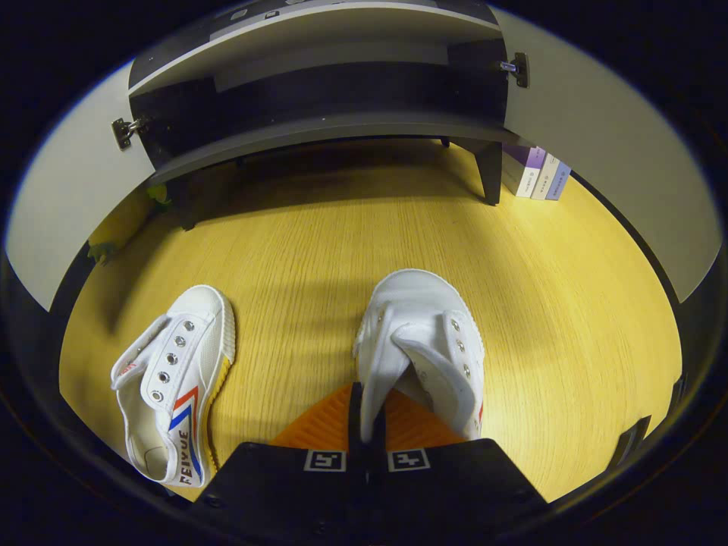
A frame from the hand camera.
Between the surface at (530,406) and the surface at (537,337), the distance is 7 cm.
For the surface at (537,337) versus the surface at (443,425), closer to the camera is the surface at (443,425).
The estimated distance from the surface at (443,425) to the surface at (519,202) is 36 cm.
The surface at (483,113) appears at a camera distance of 23 cm.
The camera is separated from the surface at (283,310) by 21 cm.
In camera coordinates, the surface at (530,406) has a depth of 13 cm.
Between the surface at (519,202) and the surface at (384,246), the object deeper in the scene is the surface at (519,202).
